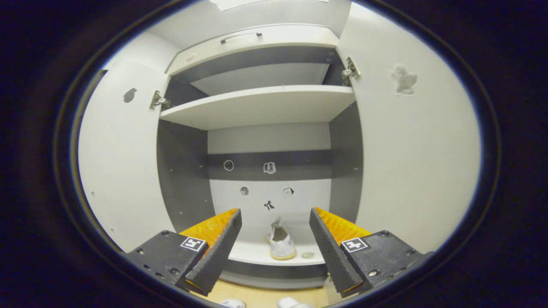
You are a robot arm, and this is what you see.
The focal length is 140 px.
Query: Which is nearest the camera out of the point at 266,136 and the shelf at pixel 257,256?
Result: shelf at pixel 257,256
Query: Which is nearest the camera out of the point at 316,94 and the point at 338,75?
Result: point at 316,94
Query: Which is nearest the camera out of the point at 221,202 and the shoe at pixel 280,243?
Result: shoe at pixel 280,243
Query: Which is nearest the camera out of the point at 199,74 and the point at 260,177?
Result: point at 199,74
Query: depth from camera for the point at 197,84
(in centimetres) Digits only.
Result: 37.7
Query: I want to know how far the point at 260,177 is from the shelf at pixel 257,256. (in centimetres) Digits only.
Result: 32.7
